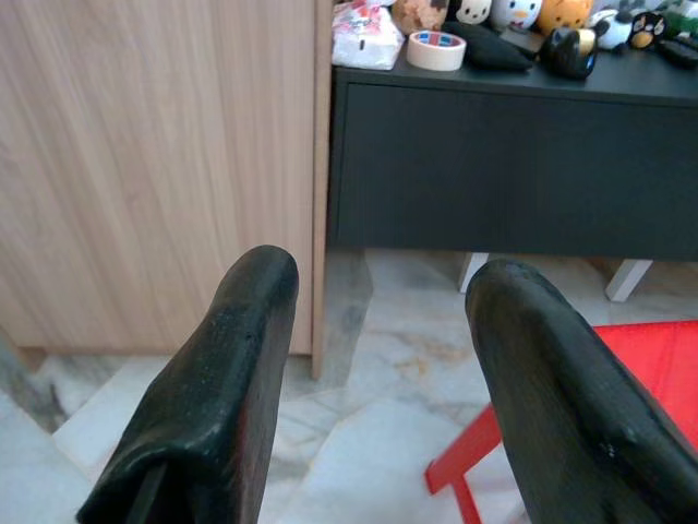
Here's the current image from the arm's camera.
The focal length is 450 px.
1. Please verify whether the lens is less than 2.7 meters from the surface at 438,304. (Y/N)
Y
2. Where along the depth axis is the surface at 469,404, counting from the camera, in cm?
around 88.6 centimeters
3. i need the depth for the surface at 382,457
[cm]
around 79.3 centimeters
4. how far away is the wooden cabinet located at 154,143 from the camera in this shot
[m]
around 0.523 meters
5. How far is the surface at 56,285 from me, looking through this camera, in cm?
around 68.1 centimeters
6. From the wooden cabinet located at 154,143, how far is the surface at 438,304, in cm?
around 75.3 centimeters
